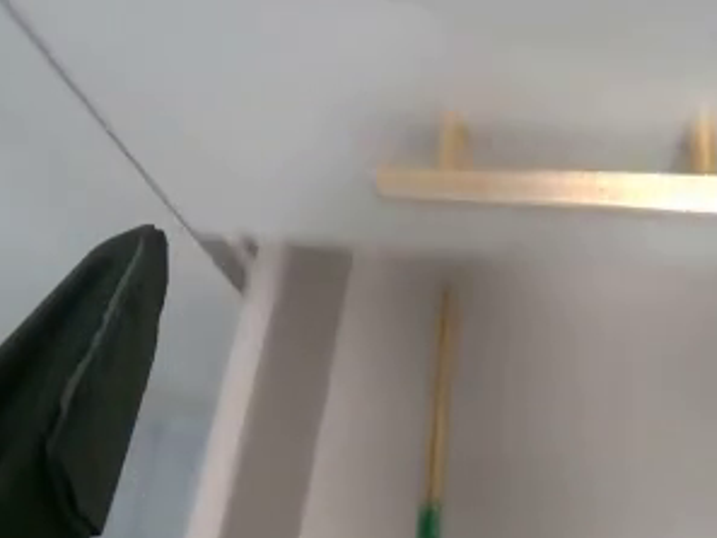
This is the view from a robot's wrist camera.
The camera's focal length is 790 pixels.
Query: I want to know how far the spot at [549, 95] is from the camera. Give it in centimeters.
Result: 25.5 cm.
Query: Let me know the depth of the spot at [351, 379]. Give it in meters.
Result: 0.575 m.
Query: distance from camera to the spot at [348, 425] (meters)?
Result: 0.563 m.
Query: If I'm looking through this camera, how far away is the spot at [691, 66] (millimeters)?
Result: 231 mm.
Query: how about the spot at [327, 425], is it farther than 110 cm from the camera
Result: No.
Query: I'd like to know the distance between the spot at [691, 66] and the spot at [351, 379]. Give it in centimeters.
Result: 38.7 cm.
